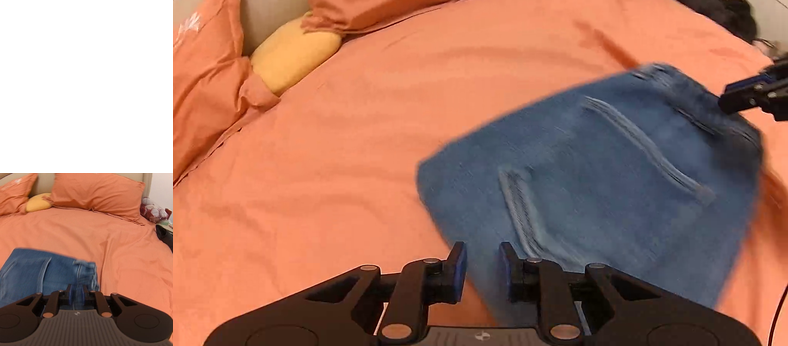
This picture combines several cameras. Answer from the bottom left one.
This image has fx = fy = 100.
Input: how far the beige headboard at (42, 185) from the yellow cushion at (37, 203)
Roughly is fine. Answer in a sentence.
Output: From the beige headboard at (42, 185) to the yellow cushion at (37, 203) it is 10in.
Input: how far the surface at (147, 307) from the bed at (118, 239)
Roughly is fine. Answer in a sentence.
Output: From the surface at (147, 307) to the bed at (118, 239) it is 15in.
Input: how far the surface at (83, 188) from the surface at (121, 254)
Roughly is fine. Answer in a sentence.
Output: From the surface at (83, 188) to the surface at (121, 254) it is 18in.
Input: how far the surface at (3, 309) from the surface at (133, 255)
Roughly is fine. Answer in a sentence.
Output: From the surface at (3, 309) to the surface at (133, 255) it is 16in.
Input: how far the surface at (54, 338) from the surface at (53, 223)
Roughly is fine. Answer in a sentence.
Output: From the surface at (54, 338) to the surface at (53, 223) it is 20in.
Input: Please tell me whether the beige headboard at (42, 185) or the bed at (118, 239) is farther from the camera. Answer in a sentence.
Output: Between the beige headboard at (42, 185) and the bed at (118, 239), the greater distance from the camera belongs to the beige headboard.
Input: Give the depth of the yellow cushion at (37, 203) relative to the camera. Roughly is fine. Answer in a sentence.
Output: The yellow cushion at (37, 203) appears at a camera distance of 22in.
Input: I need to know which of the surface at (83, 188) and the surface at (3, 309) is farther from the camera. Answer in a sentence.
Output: Ranking the surface at (83, 188) and the surface at (3, 309) by depth, the farther comes out as the surface at (83, 188).
